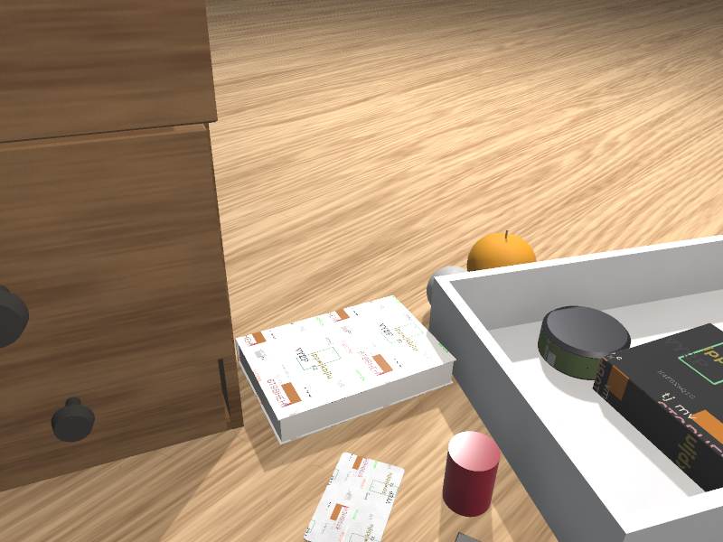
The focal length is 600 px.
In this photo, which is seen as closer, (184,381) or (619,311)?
(184,381)

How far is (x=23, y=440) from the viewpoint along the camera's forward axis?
433 mm

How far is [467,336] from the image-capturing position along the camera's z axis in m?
0.541

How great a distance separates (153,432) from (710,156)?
3.651ft

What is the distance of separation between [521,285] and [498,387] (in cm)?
16.4

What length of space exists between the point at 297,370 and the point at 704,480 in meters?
0.345

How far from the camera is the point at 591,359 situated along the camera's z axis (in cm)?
56.2

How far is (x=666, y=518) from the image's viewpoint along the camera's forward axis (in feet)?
1.202

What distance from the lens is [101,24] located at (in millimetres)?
212

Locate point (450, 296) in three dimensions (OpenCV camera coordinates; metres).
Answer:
(0.085, 0.025, 0.571)

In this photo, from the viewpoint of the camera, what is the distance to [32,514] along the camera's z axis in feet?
1.462

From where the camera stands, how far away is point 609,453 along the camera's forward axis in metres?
0.502

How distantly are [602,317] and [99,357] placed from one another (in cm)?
48.5

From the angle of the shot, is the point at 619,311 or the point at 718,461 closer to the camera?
the point at 718,461

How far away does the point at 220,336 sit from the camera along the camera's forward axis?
0.342m

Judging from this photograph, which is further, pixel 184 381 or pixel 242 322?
pixel 242 322

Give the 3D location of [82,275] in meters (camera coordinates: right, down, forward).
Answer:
(-0.137, 0.002, 0.293)
